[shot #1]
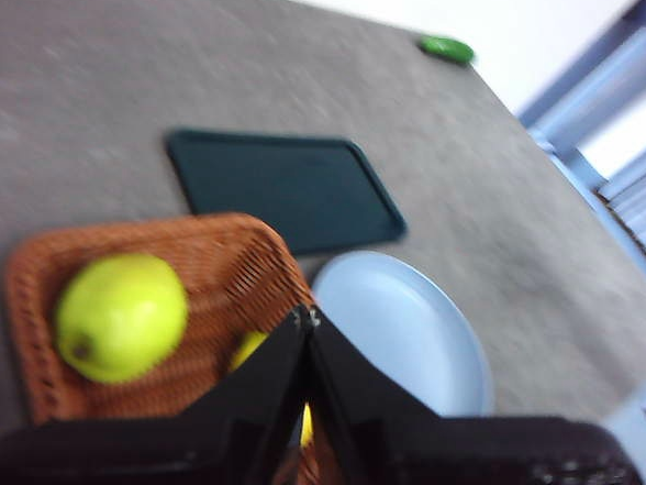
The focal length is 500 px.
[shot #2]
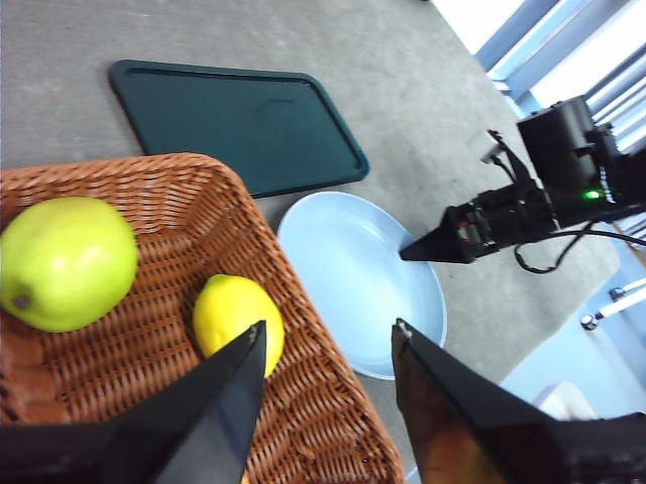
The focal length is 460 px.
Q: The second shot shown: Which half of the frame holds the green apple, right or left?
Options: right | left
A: left
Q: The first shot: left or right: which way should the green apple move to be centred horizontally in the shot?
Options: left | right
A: right
